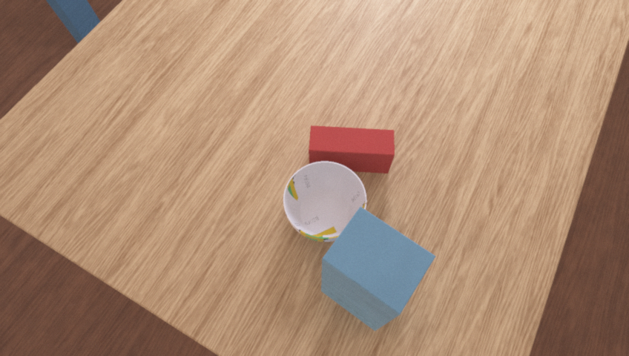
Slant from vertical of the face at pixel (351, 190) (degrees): 27
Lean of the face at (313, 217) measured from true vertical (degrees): 90
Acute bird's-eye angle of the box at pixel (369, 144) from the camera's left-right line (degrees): 4
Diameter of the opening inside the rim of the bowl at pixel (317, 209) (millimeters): 93
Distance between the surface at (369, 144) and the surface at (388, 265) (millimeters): 200
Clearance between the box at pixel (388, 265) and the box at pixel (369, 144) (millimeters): 109
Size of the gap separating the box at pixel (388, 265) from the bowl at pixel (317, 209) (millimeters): 11
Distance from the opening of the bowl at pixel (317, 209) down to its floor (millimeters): 43
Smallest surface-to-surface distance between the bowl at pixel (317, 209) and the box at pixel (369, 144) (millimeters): 11
